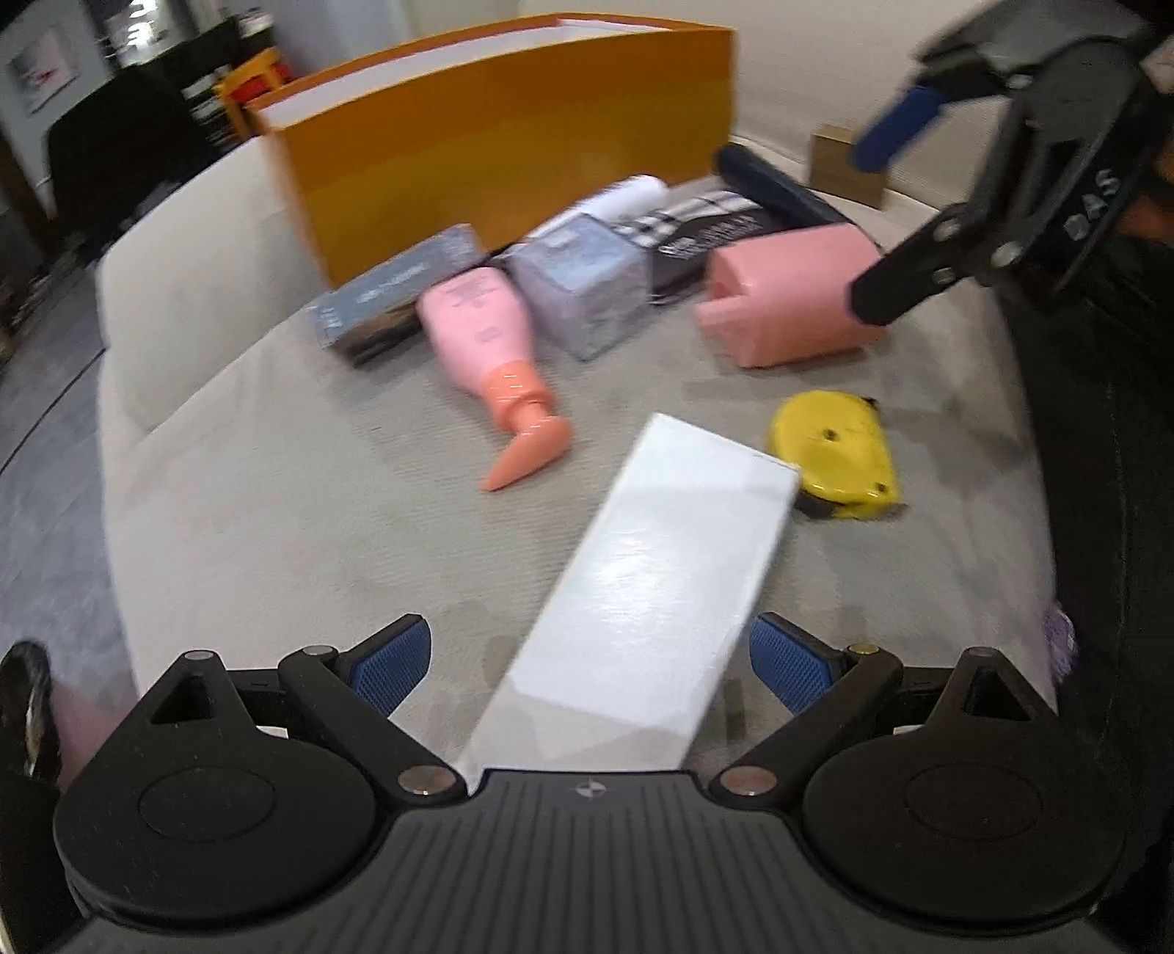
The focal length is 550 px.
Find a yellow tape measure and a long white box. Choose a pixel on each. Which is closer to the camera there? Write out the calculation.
Yellow tape measure: pixel (837, 456), depth ≈ 19.9 cm
Long white box: pixel (646, 595), depth ≈ 16.5 cm
Comparison: 16.5 < 19.9
Closer: long white box
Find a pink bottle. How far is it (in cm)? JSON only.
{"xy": [492, 346], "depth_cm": 22.5}
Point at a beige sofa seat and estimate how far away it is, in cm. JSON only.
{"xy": [294, 500], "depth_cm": 23.9}
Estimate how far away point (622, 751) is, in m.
0.140
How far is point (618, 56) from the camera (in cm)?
24.9
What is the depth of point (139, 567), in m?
0.242
